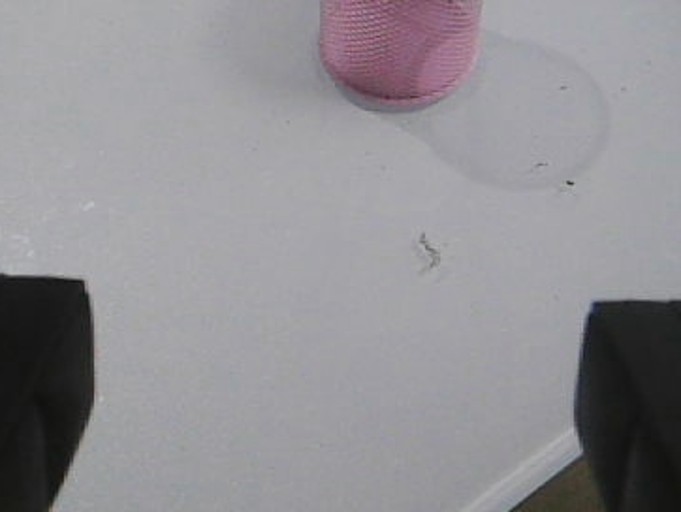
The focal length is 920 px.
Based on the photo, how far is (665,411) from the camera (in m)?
0.090

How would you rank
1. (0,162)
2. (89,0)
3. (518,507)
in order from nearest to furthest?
(518,507), (0,162), (89,0)

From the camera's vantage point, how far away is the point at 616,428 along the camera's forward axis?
3.90 inches

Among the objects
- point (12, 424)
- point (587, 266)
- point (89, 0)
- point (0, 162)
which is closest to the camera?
point (12, 424)

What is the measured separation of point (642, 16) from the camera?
1.559 ft

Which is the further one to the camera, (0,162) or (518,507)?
(0,162)

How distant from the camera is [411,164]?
1.418 ft

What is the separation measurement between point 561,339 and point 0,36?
319 mm

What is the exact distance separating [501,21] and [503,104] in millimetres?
55

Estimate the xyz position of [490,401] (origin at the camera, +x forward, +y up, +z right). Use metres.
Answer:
(0.378, -0.057, 0.060)

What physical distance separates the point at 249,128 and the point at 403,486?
181 mm

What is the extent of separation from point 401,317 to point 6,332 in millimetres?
304

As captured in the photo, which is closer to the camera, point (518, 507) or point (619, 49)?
point (518, 507)

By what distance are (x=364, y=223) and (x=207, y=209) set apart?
0.072 m

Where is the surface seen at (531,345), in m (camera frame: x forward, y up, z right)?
(0.389, -0.036, 0.079)

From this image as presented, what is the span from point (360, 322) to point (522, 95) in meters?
0.146

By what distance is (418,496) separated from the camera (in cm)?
36.1

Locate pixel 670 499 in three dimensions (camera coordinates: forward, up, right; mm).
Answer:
(84, -21, 29)

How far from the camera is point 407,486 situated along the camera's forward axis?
363 millimetres

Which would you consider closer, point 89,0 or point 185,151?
point 185,151

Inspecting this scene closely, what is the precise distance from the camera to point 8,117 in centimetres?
45.0

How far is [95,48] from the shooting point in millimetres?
471

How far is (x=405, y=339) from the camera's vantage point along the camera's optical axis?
1.282ft
